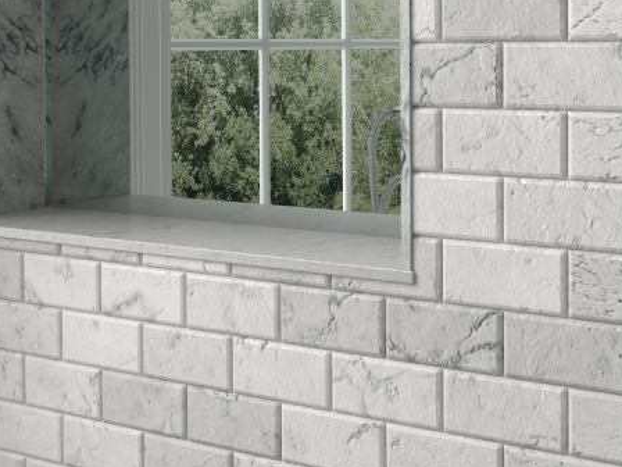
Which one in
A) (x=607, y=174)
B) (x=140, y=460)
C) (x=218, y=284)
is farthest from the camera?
(x=140, y=460)

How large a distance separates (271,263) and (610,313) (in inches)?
15.1

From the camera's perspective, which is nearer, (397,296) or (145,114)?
(397,296)

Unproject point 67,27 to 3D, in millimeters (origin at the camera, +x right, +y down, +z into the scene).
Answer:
(-355, -298, 1757)

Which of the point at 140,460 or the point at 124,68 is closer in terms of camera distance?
the point at 140,460

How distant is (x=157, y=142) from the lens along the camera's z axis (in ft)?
5.56

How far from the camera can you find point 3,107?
172cm

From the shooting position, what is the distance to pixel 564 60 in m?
1.18

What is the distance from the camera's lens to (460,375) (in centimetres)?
129

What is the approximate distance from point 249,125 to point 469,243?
45 centimetres

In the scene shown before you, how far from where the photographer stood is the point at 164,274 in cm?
148

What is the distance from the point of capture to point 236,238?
4.98 ft

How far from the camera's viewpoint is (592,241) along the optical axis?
1.20 m

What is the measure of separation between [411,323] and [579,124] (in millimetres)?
279

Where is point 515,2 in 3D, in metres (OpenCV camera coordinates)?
(0.20, -0.23, 1.20)

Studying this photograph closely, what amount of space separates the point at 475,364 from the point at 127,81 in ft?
2.28

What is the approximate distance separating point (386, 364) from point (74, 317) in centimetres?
45

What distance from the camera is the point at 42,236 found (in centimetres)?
157

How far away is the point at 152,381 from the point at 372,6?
528 millimetres

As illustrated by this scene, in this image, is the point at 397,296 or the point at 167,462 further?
the point at 167,462

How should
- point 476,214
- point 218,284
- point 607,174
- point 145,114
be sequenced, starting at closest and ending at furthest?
point 607,174 < point 476,214 < point 218,284 < point 145,114

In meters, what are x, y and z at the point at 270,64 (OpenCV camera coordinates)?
(-0.05, -0.22, 1.58)

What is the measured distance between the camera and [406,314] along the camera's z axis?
1313mm
